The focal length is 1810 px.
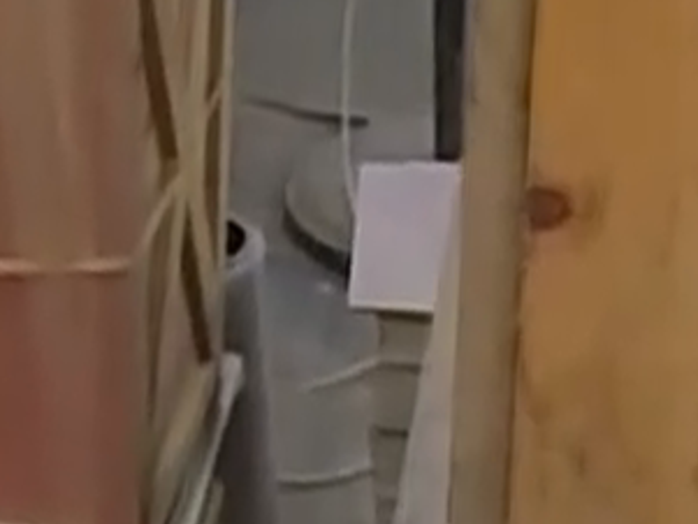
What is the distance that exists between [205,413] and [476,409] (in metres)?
0.554

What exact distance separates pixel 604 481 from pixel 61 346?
405 millimetres

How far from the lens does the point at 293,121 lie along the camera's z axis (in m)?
2.140

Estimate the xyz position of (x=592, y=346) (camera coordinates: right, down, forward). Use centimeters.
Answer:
(6.7, 2.3, 51.7)

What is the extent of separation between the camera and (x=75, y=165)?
835mm

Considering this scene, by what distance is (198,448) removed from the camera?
111.6 cm

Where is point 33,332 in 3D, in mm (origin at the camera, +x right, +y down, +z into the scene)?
(-156, 35, 890)

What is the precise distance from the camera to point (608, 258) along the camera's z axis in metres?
0.502

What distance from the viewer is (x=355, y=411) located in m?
1.747

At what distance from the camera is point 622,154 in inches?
19.00

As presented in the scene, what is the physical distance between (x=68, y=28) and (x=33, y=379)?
0.662 feet

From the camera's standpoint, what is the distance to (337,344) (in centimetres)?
179.4

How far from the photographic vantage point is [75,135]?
828mm

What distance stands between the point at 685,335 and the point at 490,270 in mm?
61

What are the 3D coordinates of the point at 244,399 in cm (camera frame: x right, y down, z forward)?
(-6.8, 8.9, 117.7)

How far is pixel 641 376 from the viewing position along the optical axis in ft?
1.701
